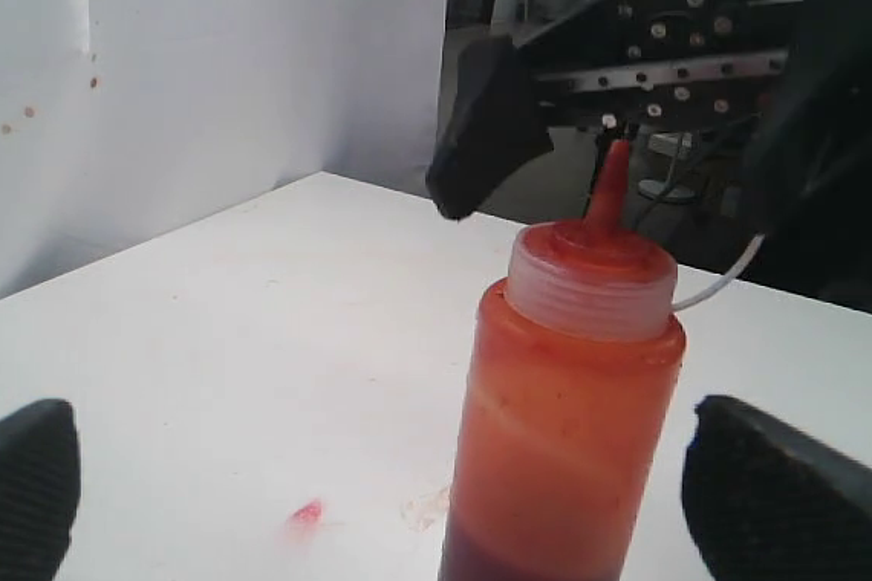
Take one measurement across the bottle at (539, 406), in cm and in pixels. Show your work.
Actual span ~ 6.8 cm
Endpoints: (466, 395), (661, 426)
Span in the image = sqrt((661 - 466)**2 + (426 - 395)**2) = 197 px
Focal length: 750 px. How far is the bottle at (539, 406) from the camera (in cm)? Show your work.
Depth = focal length * actual span / span in the image = 750 * 6.8 / 197 = 25.9 cm
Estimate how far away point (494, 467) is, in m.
0.27
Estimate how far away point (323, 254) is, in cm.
66.5
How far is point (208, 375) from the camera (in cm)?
48.3
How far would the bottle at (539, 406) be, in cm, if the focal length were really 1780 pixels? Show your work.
Depth = focal length * actual span / span in the image = 1780 * 6.8 / 197 = 61.4 cm
